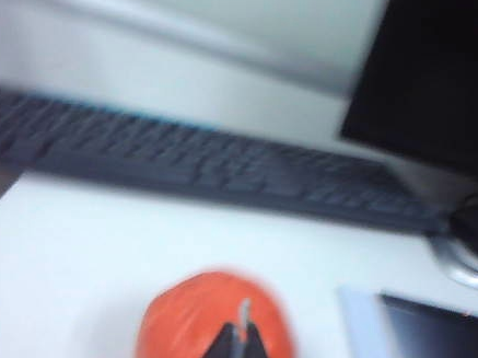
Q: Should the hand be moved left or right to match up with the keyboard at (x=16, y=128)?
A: Left, no doubt.
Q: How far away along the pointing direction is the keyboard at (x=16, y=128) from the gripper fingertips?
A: 28.4 cm or so.
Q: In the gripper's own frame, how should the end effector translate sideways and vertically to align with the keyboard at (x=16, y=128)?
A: You'd move 21.0 cm left and 10.3 cm down.
